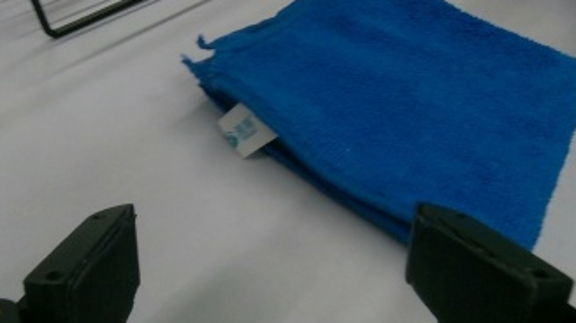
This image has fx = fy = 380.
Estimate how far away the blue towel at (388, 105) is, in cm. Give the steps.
Actual span: about 15.9 cm
Edge pixels: (228, 35), (555, 178)
Span in pixels = sqrt((555 - 228)^2 + (178 - 35)^2) = 357 px
Distance from the camera = focal length * actual span / span in pixels = 380 * 15.9 / 357 = 16.9 cm
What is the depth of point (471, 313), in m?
0.08
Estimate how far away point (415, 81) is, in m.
0.19
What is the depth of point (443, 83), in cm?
18.8
